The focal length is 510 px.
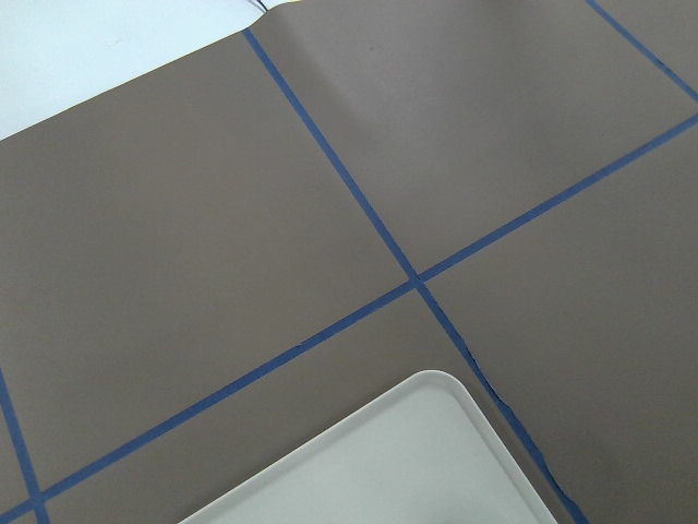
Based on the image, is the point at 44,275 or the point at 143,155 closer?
the point at 44,275

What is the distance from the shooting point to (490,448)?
448 millimetres

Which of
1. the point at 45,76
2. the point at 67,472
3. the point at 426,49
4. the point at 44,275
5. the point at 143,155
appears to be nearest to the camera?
the point at 67,472

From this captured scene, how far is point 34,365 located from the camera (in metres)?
0.492

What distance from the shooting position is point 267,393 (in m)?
0.475

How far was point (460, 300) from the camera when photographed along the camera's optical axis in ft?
1.646

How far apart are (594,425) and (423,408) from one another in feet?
0.502

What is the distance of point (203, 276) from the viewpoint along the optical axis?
52.1cm

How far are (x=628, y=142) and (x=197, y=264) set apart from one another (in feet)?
1.602

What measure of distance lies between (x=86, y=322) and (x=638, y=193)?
0.586 m

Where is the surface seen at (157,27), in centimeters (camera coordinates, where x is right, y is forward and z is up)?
(-29.9, 78.9, 36.9)

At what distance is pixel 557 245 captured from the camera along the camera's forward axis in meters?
0.520

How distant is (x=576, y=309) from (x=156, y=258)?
42.7cm

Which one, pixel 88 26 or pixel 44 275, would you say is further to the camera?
pixel 88 26

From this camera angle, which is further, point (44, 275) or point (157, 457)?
point (44, 275)

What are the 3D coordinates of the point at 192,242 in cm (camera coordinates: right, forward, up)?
(-16.6, 53.6, 2.3)

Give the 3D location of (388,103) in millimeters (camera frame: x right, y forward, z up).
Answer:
(46, 594, 189)

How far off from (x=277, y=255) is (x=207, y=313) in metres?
0.091

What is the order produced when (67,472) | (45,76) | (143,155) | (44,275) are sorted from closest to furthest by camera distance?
(67,472) < (44,275) < (143,155) < (45,76)

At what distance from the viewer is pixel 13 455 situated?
0.461m

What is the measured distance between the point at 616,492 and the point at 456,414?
14.8cm

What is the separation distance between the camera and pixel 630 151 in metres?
0.559

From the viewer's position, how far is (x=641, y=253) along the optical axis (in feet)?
1.683
